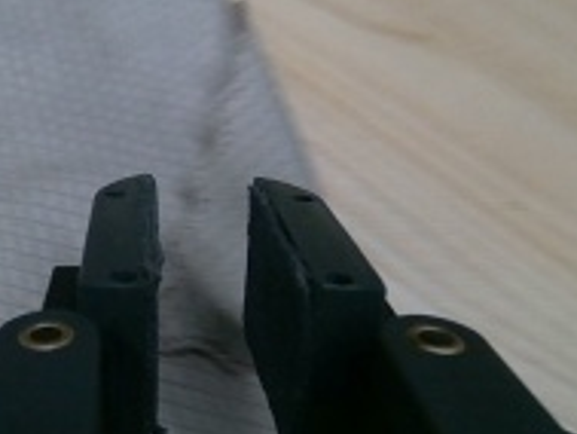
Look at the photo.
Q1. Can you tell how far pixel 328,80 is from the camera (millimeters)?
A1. Approximately 149 millimeters.

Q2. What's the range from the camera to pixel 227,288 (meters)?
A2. Approximately 0.105 meters.

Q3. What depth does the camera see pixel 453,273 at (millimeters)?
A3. Approximately 137 millimeters.

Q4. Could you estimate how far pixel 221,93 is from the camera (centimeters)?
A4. Approximately 14.0 centimeters.

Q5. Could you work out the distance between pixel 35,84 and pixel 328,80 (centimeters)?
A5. Approximately 6.3 centimeters.

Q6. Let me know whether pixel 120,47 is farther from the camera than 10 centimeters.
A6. Yes.

